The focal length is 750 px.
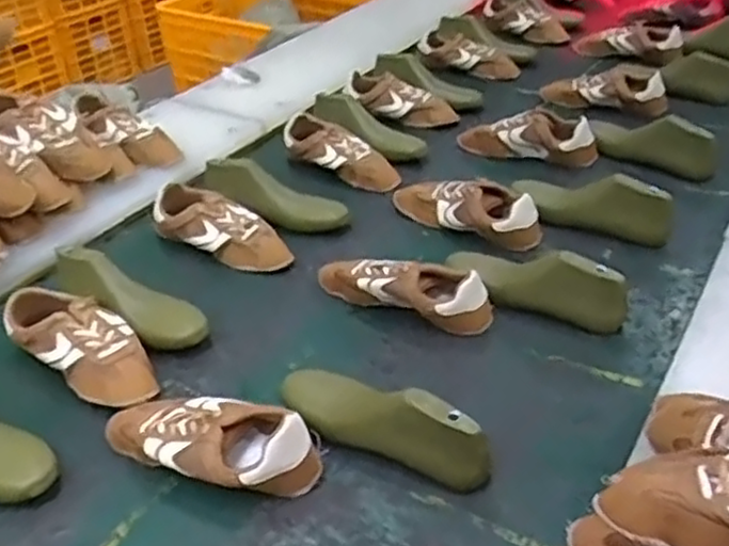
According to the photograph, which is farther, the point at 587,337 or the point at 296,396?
the point at 587,337

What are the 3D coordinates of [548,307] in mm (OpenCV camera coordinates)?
(246, 46, 991)

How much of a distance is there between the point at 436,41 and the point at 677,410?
121.8 cm

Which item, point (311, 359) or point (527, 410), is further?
point (311, 359)

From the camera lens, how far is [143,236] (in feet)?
3.97

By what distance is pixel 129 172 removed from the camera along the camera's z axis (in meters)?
1.23

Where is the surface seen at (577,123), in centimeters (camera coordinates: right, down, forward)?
(37.9, -26.5, 131.8)

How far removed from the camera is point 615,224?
1.15 meters

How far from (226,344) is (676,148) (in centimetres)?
86.1

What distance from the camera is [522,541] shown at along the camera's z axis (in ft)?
2.37

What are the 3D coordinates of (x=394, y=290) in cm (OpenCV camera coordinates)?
(4.0, 2.3, 97.2)

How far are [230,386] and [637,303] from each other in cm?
55.8

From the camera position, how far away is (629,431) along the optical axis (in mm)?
854

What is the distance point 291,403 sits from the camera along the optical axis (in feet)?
2.78

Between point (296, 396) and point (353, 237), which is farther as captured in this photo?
point (353, 237)

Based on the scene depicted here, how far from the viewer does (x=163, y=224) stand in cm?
116.4

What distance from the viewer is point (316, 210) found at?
1199mm

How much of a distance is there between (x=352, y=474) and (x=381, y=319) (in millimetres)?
271

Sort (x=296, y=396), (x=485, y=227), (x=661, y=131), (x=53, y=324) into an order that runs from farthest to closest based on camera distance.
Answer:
(x=661, y=131), (x=485, y=227), (x=53, y=324), (x=296, y=396)

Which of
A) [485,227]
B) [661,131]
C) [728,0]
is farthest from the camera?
[728,0]

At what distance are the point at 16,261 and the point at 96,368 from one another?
28.0 centimetres

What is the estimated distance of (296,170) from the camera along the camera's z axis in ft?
4.71

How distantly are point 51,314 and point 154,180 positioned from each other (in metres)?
0.35
